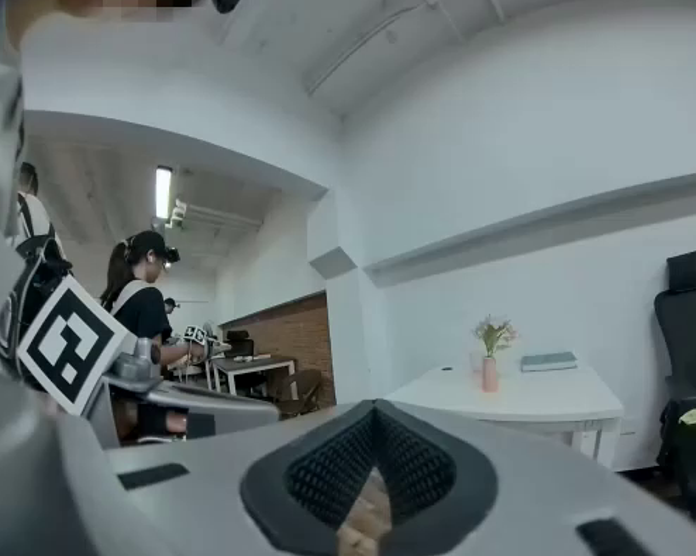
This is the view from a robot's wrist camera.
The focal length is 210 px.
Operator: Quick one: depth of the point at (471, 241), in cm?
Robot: 115.4 centimeters or so.
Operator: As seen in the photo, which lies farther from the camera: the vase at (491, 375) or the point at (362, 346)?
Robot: The farther one is the point at (362, 346).
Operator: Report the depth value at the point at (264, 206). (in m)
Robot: It's 3.444 meters away.
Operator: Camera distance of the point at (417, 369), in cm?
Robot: It's roughly 129.1 centimeters from the lens.
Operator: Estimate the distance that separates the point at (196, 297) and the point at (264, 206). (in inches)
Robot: Just about 130.0 inches.
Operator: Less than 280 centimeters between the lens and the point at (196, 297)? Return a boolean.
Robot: False
